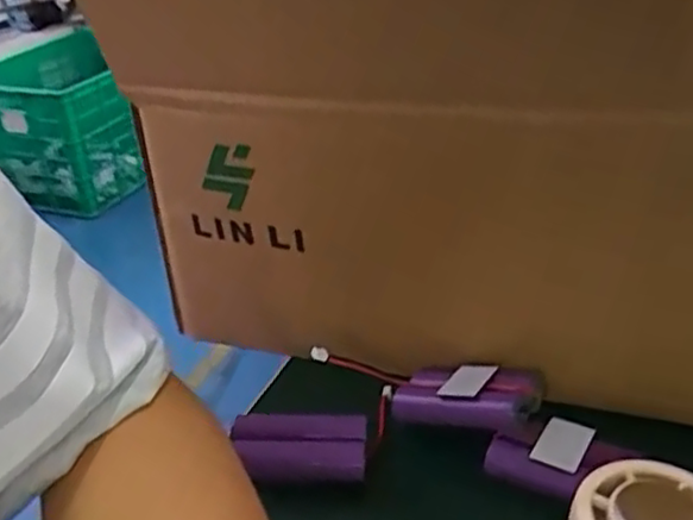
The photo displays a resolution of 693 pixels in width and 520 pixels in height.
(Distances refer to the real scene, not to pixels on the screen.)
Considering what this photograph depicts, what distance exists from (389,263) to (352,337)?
6.4 cm

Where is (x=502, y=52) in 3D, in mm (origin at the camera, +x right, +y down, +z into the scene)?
(62, -83, 298)

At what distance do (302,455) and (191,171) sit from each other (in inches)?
5.98

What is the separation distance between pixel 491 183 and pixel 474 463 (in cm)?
12.9

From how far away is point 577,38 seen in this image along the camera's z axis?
0.262m

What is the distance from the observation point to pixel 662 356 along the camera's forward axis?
0.336 m

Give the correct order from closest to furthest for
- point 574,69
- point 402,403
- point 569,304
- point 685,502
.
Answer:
1. point 685,502
2. point 574,69
3. point 569,304
4. point 402,403

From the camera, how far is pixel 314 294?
39.7cm

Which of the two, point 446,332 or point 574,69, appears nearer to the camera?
point 574,69

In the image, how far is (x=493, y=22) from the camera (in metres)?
0.272

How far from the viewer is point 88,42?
2.651 m

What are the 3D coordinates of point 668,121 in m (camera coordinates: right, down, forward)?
(0.123, -0.052, 0.283)

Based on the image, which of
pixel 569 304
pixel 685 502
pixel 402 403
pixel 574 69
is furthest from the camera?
pixel 402 403

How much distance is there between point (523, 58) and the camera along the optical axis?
0.295 m

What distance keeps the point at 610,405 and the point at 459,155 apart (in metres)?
0.156

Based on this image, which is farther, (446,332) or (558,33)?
(446,332)

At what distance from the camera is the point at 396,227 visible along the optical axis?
1.148ft

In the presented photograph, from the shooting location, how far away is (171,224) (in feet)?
1.363

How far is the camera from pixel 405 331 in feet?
1.265

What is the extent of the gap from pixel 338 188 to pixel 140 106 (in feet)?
0.376

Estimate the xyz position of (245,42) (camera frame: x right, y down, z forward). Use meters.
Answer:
(-0.045, -0.098, 0.338)

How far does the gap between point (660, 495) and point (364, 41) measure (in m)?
0.211

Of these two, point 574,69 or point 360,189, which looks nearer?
point 574,69
